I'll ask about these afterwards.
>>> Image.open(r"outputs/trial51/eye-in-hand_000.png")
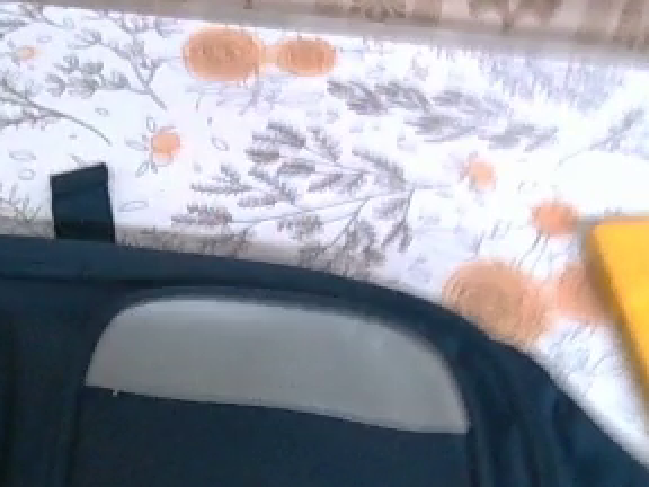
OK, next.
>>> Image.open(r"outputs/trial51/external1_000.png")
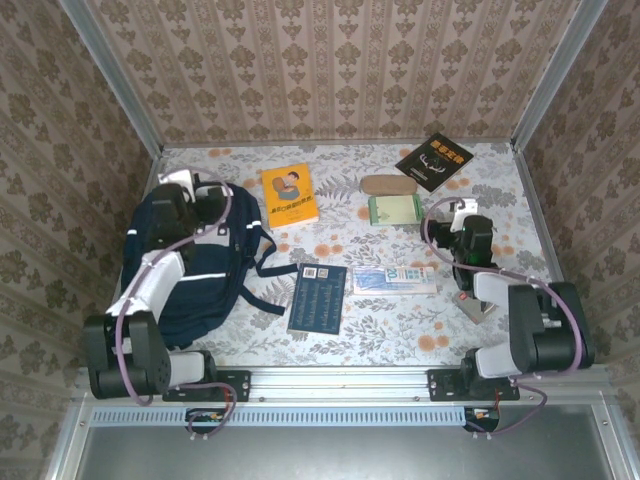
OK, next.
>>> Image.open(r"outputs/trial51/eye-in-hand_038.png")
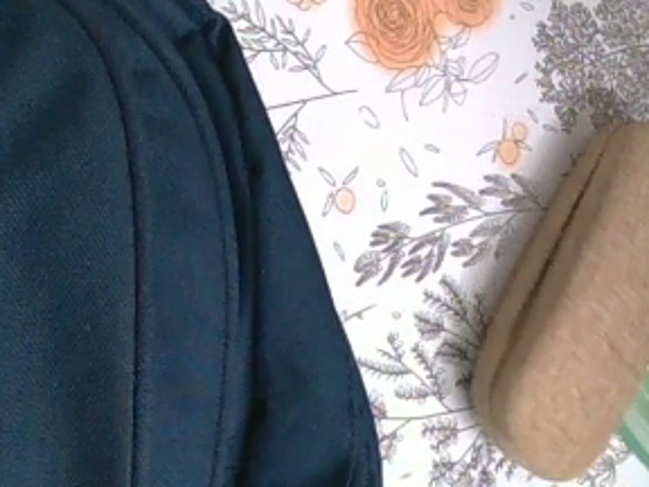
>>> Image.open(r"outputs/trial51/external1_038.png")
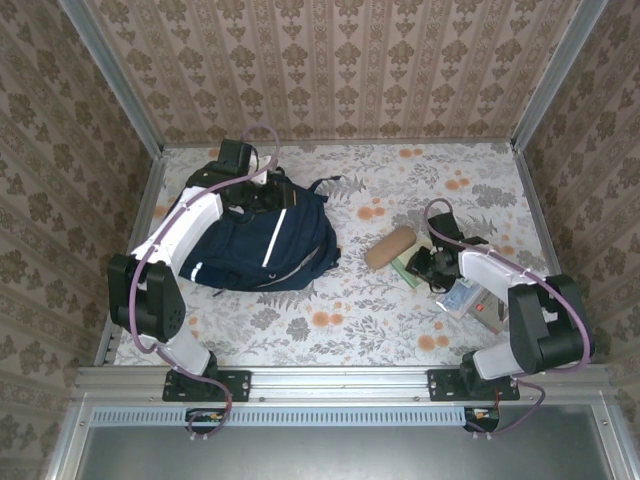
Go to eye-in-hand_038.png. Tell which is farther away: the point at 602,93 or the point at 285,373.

point at 602,93

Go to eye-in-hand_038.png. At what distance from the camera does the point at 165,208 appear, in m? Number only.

0.195

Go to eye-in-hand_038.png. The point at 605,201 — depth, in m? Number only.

0.377

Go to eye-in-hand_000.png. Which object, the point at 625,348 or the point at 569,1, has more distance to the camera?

point at 569,1

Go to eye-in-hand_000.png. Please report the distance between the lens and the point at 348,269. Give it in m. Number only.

0.355

